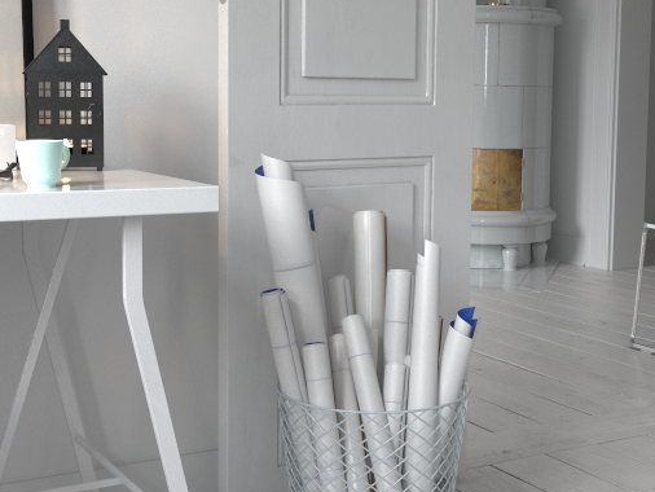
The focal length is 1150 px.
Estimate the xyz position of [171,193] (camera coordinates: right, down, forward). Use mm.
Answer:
(-218, -74, 1616)

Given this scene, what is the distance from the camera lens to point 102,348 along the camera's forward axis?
2310 millimetres

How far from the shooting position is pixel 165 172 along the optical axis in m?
2.33

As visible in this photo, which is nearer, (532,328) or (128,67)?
(128,67)

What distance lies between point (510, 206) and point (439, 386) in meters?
3.67

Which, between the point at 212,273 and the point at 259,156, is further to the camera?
the point at 212,273

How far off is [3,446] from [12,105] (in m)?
0.61

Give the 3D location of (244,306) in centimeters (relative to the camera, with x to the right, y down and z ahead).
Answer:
(-16, 12, 228)

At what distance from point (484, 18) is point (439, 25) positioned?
10.6 ft

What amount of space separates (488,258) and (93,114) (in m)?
4.21

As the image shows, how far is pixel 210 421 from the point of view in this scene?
8.02 feet

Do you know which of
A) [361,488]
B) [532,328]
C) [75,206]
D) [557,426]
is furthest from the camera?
[532,328]

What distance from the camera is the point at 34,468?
2.27 metres

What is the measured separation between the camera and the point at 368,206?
245 centimetres

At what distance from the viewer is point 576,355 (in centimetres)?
401

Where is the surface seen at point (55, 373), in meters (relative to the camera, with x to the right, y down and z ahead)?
(-0.51, 0.24, 2.19)

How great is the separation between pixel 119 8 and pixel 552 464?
1.52 meters

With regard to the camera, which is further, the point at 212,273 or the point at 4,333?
the point at 212,273

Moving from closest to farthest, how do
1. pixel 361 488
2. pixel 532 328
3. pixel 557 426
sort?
1. pixel 361 488
2. pixel 557 426
3. pixel 532 328

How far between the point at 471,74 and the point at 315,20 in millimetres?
459

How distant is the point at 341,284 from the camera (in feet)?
7.64

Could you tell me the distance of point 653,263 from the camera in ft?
20.3

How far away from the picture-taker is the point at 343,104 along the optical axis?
2378mm
